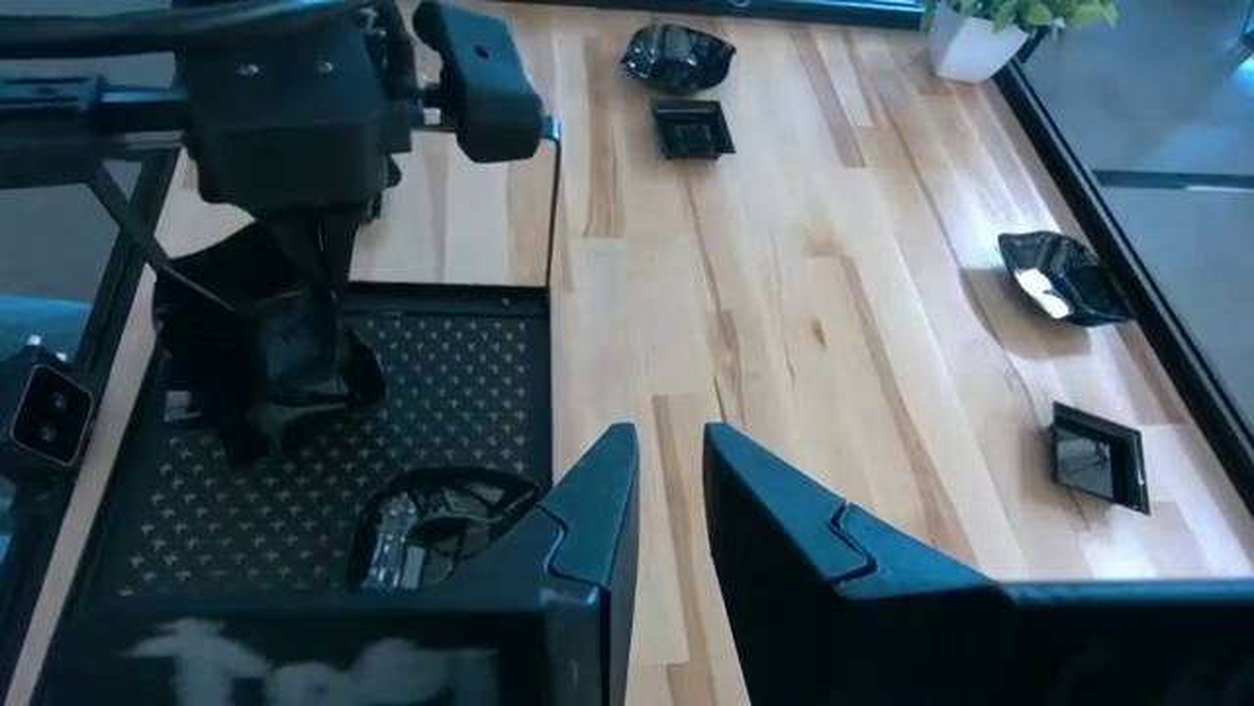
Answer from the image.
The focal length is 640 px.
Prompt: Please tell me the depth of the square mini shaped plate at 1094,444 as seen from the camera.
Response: 43.7 centimeters

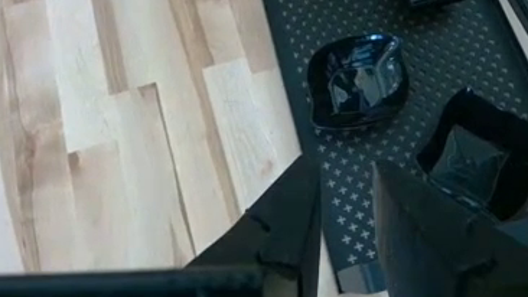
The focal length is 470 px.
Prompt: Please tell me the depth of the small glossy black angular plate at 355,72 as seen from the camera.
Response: 41.2 centimeters

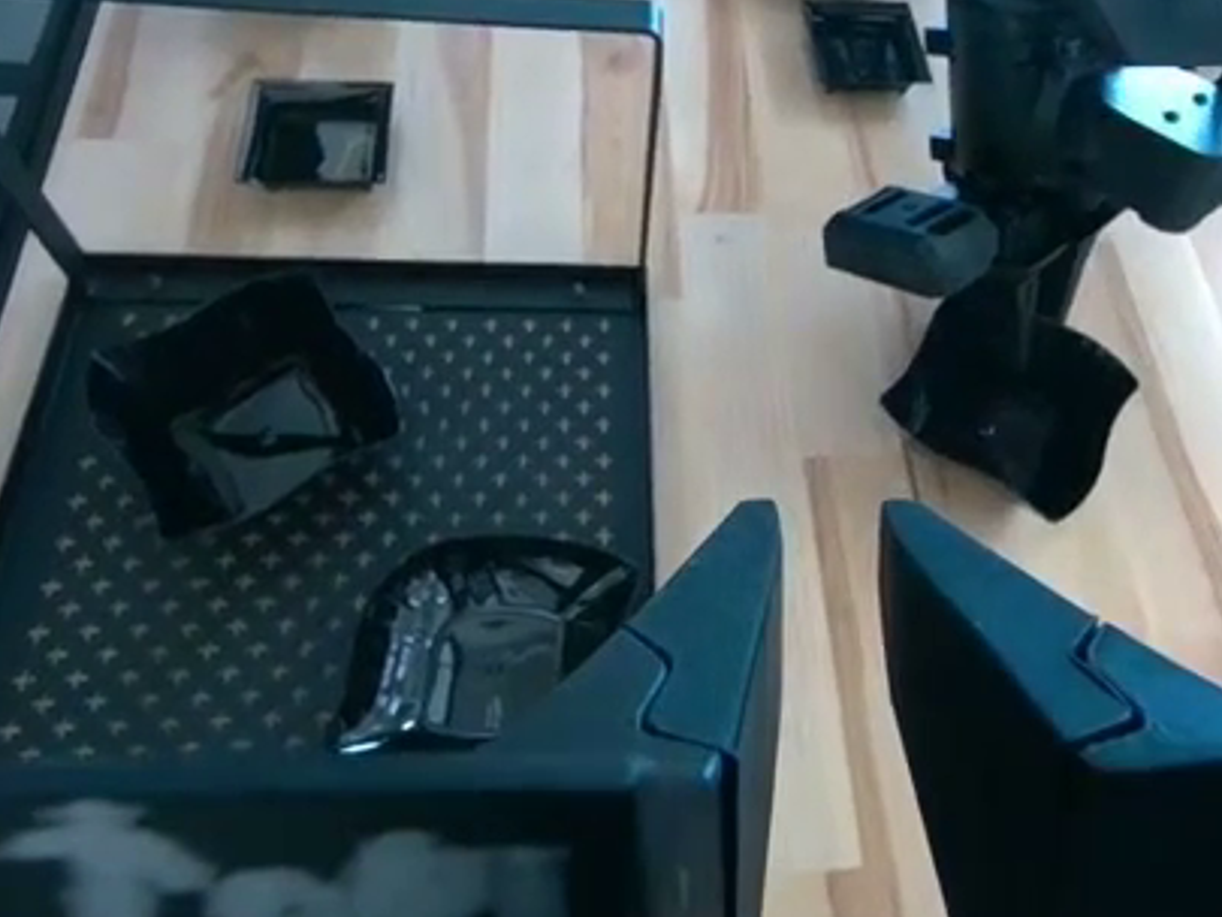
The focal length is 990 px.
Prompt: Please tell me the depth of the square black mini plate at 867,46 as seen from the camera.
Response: 52.6 centimeters

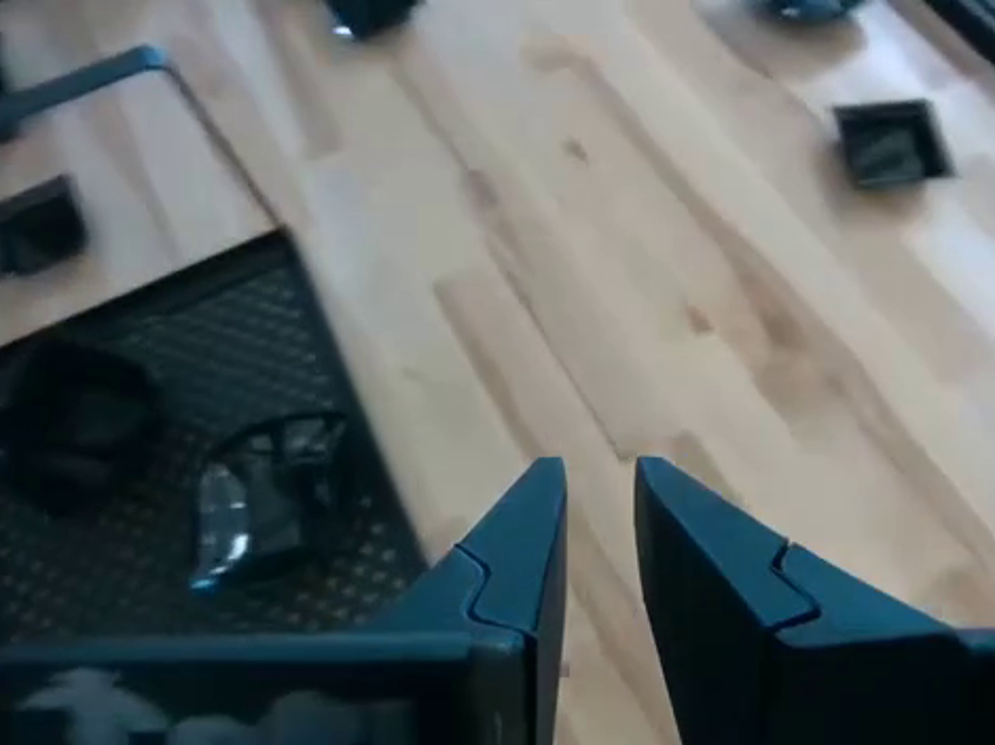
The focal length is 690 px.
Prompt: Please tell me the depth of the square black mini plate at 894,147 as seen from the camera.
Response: 43.5 centimeters

